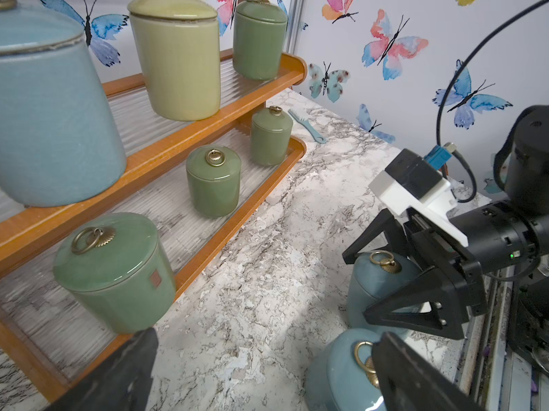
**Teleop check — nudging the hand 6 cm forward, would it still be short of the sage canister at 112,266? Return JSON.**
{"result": true}

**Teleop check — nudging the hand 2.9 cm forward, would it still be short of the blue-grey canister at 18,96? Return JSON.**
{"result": true}

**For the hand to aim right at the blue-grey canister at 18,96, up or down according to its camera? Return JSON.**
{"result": "up"}

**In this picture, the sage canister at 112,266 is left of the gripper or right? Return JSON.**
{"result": "left"}

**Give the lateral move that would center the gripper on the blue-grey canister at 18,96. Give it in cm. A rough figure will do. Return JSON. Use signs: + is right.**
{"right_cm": -12}

